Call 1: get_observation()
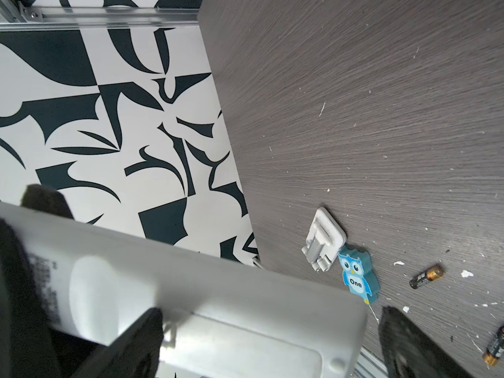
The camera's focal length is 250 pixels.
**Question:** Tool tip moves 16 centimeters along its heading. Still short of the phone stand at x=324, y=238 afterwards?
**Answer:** yes

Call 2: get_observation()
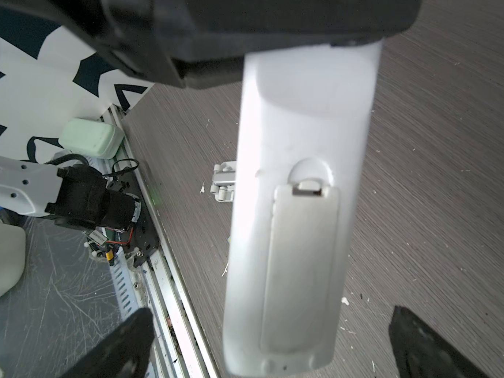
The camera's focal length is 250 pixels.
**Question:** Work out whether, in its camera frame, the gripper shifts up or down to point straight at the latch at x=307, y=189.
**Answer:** up

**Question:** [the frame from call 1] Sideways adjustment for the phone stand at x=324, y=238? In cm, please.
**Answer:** 8.5 to the right

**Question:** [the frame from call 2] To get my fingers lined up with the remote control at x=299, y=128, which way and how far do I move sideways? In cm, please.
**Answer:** 1.0 to the right

